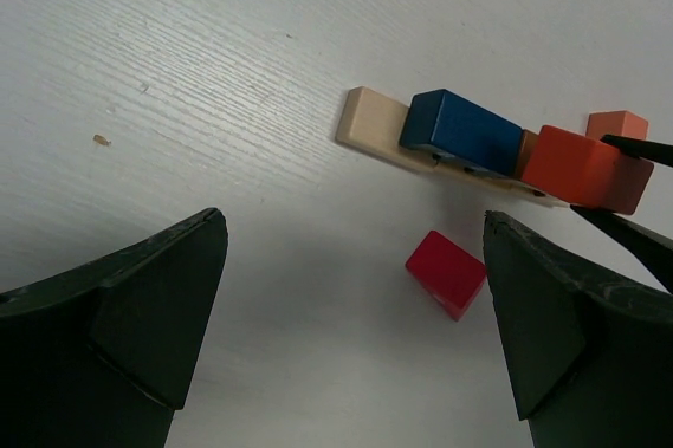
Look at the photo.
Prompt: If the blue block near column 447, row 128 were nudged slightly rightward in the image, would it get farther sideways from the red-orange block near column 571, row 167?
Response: No

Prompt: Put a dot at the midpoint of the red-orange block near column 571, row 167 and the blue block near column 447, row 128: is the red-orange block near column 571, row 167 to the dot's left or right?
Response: Right

